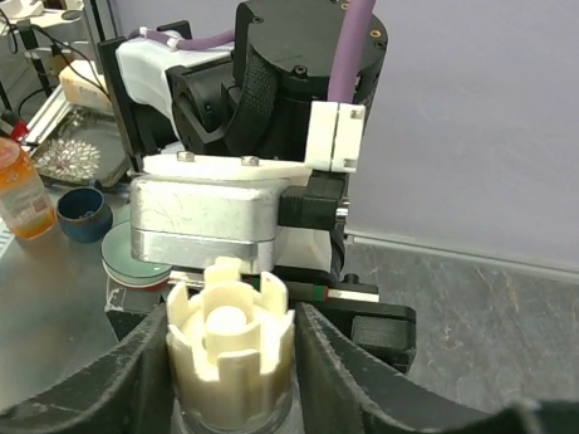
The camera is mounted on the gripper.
To make the centring error on the blue cup worse, should the camera be rotated right or left?

Right.

Of right or left, which half of the picture contains the blue cup?

Left.

